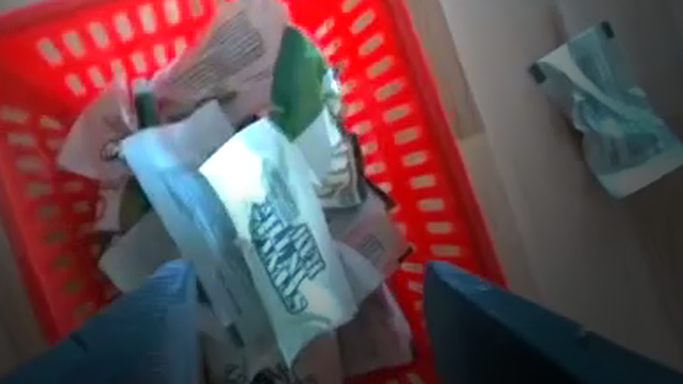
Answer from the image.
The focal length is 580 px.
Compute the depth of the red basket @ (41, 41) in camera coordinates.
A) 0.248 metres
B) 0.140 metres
B

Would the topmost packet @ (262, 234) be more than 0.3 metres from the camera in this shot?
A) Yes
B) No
B

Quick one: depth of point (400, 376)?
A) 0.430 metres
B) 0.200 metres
B

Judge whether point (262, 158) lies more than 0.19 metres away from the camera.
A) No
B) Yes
A

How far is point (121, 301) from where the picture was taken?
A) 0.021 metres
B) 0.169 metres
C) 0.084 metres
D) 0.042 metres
C

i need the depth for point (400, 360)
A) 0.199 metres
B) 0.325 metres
A

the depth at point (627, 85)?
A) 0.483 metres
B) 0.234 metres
B

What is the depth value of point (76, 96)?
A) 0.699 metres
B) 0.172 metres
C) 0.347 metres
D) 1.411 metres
B

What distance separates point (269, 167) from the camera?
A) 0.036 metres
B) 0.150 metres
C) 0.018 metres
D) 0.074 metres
B

